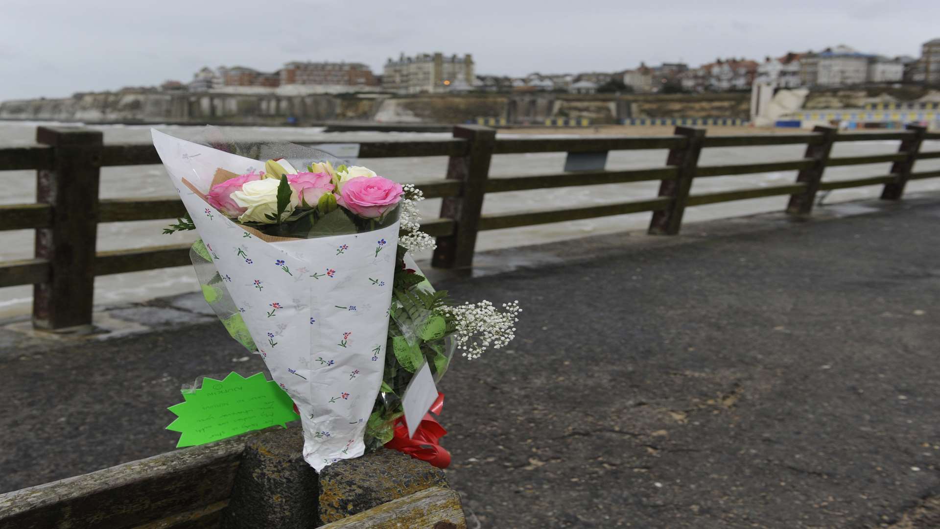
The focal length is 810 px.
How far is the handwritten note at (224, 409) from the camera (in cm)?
188.7
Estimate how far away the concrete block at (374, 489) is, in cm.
168.2
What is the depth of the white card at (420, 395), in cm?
182.4
